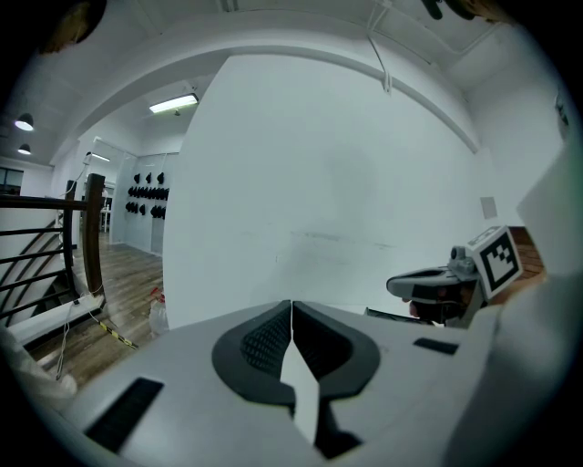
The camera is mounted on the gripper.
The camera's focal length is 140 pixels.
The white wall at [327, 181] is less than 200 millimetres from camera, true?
no
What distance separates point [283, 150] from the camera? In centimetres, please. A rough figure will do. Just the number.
51
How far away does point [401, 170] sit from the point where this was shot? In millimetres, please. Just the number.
542
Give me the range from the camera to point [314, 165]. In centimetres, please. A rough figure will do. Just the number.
52
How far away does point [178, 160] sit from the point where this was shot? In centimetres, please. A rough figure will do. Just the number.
49
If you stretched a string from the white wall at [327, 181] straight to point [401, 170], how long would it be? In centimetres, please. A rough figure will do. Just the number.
42
